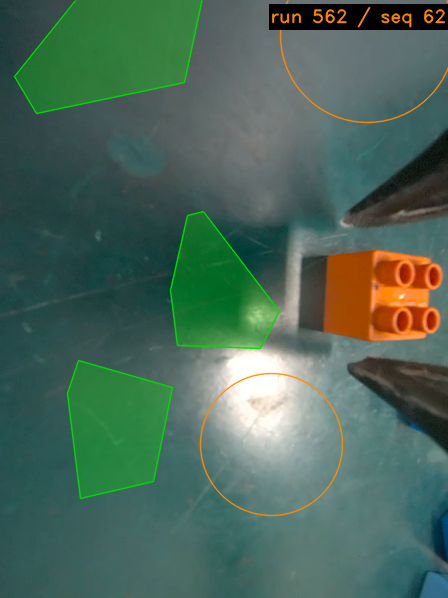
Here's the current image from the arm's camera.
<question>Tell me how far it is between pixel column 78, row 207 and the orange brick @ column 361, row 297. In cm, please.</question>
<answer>8.9 cm.</answer>
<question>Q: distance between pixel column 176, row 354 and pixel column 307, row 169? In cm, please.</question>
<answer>8.5 cm.</answer>
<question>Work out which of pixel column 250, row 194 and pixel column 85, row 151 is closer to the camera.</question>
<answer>Pixel column 85, row 151.</answer>
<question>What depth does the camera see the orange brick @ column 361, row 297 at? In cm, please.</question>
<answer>8.9 cm.</answer>
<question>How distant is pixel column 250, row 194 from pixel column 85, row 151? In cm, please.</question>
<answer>4.9 cm.</answer>
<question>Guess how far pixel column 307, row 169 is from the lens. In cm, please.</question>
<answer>10.1 cm.</answer>
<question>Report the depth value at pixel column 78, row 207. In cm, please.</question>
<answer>7.0 cm.</answer>
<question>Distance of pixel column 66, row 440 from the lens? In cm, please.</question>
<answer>7.1 cm.</answer>
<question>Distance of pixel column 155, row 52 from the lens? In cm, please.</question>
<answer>7.8 cm.</answer>
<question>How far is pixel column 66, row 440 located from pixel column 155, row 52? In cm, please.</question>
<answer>11.8 cm.</answer>
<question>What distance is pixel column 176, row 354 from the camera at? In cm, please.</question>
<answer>8.3 cm.</answer>
